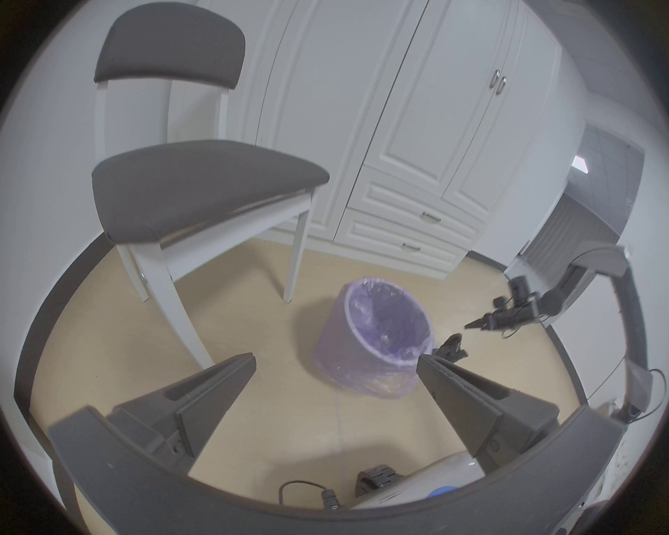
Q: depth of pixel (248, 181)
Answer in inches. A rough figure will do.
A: 7 in
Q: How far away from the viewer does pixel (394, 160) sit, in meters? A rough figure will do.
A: 0.61 m
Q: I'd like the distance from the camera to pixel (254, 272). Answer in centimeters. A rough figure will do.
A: 66 cm
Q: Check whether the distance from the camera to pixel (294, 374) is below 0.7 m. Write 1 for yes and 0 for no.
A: 1
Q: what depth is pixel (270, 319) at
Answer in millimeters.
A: 539 mm
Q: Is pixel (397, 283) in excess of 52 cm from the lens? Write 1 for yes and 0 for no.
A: 1
